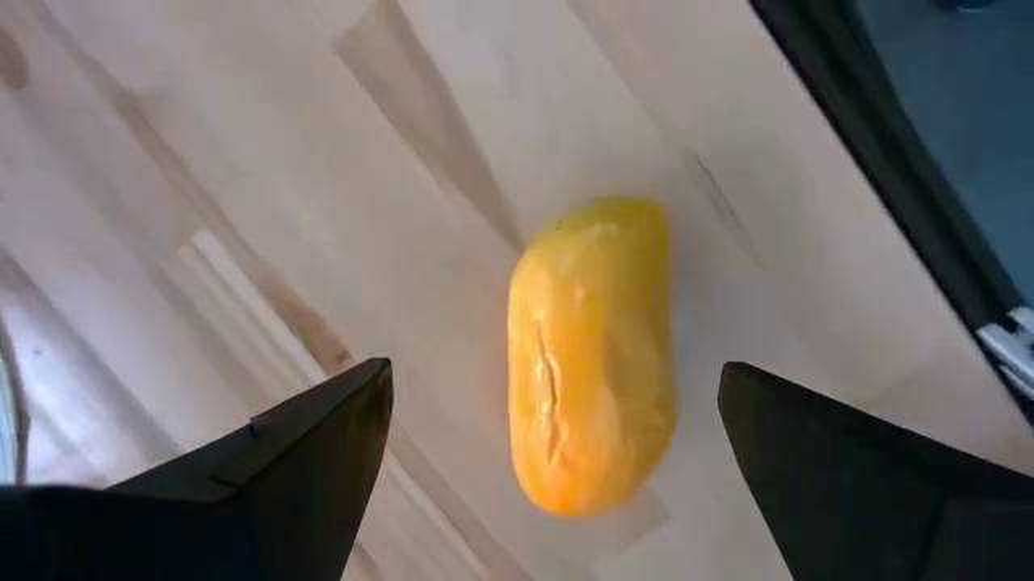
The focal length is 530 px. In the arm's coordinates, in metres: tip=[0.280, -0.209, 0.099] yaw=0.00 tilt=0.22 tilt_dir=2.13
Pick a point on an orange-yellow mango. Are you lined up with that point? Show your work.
Orange-yellow mango: at (590, 375)
Going straight down, the gripper lands at: (574, 328)
Gap right in the picture: about 0.005 m
Gap up in the picture: about -0.015 m
Picture right, in the arm's axes = (cos(yaw), sin(yaw)) = (cos(0.00), sin(0.00)) = (1.000, 0.000)
Picture up, in the arm's axes = (-sin(yaw), cos(yaw)) = (0.000, 1.000)
Move = gap right * picture right + gap up * picture up = 0.005 * (1.000, 0.000) + (-0.015) * (0.000, 1.000) = (0.005, -0.015) m
New position = tip + move = (0.280, -0.209) + (0.005, -0.015) = (0.285, -0.224) m
Length of the move = sqrt(0.005^2 + (-0.015)^2) = 0.016 m
Lined up (within 0.02 m)? 0.016 < 0.02, so yes
